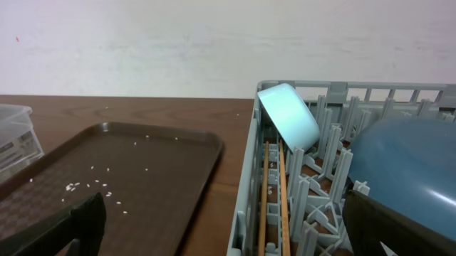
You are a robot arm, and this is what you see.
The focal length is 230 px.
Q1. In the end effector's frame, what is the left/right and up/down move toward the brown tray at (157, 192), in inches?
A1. 3.9 in to the left; 6.1 in down

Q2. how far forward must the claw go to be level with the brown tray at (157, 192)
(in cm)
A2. 19.3 cm

